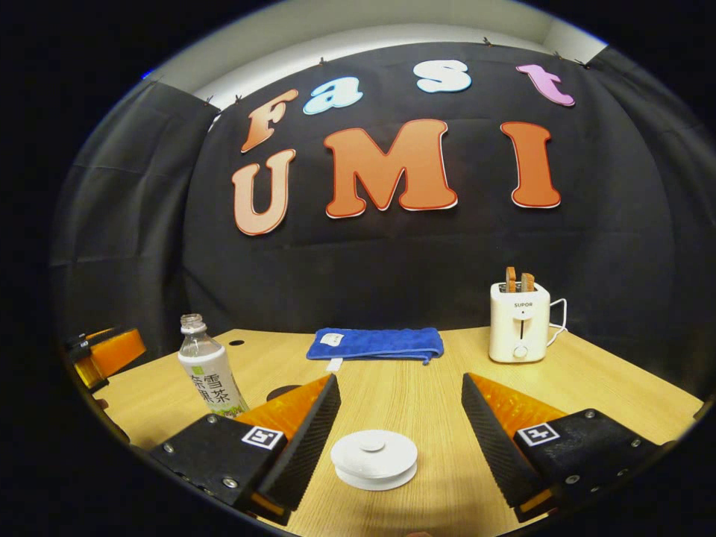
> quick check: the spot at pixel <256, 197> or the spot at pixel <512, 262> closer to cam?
the spot at pixel <512, 262>
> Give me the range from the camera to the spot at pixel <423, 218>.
about 608 mm
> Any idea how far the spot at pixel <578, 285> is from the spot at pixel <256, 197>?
about 1059 mm
